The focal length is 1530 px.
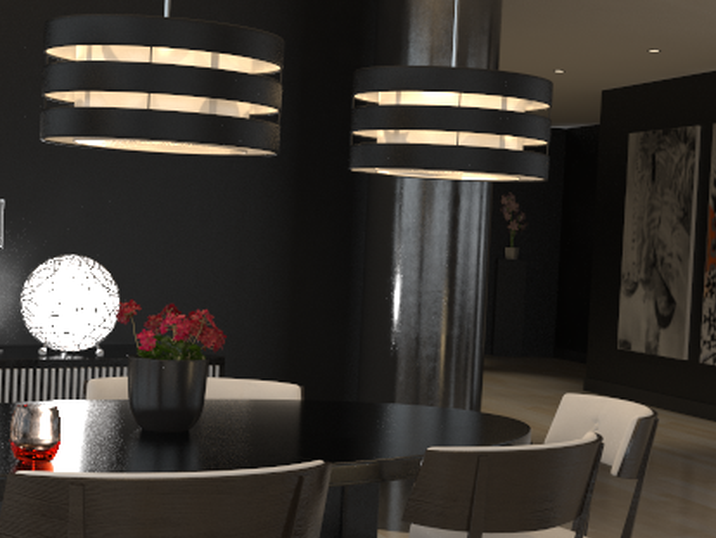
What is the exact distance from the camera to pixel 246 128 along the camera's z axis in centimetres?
335

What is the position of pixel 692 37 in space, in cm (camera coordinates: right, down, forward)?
(226, -156, 1022)

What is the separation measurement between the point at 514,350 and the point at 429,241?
37.6ft

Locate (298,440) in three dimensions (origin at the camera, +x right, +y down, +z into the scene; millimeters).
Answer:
(-134, 389, 3470)

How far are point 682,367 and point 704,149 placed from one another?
175 cm

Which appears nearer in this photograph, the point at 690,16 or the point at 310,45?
the point at 310,45

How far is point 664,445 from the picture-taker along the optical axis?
9970 millimetres

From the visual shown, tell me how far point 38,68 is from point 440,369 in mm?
2049

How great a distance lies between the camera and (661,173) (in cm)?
1255

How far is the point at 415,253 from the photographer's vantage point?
650cm

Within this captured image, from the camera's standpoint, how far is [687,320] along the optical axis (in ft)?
39.6

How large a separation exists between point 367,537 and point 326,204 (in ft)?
10.4

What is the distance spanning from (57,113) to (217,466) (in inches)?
34.6

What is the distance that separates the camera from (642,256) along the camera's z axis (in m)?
12.8

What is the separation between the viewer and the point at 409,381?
21.4 ft

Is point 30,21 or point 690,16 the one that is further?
point 690,16

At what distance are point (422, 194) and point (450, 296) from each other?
17.7 inches

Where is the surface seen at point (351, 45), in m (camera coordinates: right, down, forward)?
(-0.02, -1.01, 6.98)

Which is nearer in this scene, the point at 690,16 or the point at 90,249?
the point at 90,249

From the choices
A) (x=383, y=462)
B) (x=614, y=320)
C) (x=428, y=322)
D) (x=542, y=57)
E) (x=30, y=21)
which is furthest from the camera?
(x=614, y=320)

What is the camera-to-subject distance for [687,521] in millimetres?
7075

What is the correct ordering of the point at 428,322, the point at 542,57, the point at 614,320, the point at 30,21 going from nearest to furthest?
1. the point at 30,21
2. the point at 428,322
3. the point at 542,57
4. the point at 614,320

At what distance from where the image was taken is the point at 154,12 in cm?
631
